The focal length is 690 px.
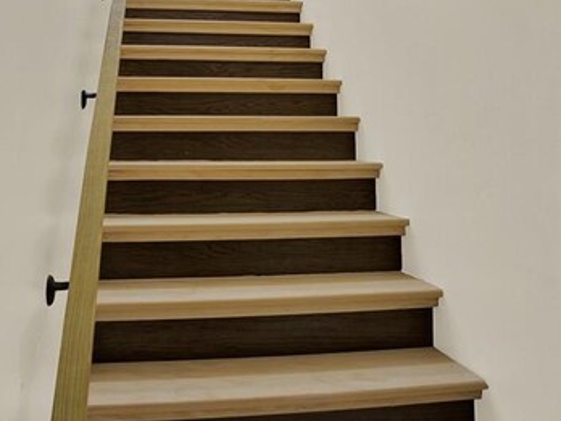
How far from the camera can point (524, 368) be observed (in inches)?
61.3

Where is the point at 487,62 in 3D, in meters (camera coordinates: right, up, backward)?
(0.53, 0.38, -1.71)

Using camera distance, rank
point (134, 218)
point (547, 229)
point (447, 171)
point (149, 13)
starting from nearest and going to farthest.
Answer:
1. point (547, 229)
2. point (447, 171)
3. point (134, 218)
4. point (149, 13)

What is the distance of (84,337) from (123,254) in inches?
49.1

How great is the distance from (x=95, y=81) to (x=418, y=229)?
1.25 metres

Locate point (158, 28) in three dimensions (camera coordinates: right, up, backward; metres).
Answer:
(-0.61, 0.92, -3.52)

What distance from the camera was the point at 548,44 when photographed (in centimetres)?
142

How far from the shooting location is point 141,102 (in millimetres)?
2963

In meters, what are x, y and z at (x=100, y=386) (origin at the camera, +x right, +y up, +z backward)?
(-0.44, -0.43, -1.76)

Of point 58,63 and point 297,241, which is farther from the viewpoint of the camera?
point 297,241

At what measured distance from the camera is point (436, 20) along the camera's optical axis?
2.04 meters

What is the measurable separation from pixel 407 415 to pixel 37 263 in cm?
97

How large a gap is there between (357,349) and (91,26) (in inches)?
52.5

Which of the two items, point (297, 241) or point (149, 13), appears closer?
point (297, 241)

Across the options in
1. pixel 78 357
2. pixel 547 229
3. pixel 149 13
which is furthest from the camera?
pixel 149 13

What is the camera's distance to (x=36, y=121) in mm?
1316

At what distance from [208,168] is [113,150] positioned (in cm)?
48

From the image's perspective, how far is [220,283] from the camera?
2152 mm

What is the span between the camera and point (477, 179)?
177 cm

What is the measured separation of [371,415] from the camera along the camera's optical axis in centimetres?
176

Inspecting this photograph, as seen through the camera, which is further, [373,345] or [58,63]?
[373,345]

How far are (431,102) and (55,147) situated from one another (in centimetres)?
112

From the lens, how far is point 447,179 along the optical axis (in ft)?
6.51
